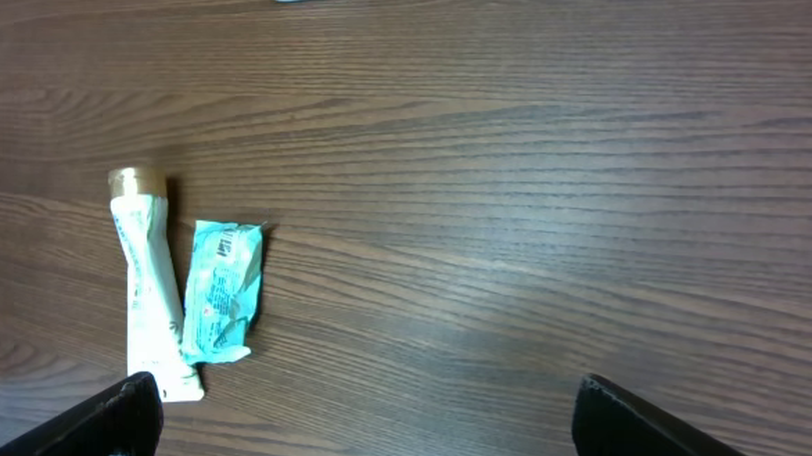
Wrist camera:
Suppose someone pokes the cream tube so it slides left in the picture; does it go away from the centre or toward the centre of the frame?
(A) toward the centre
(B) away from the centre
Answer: (B) away from the centre
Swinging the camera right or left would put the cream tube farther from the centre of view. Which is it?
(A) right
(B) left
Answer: (A) right
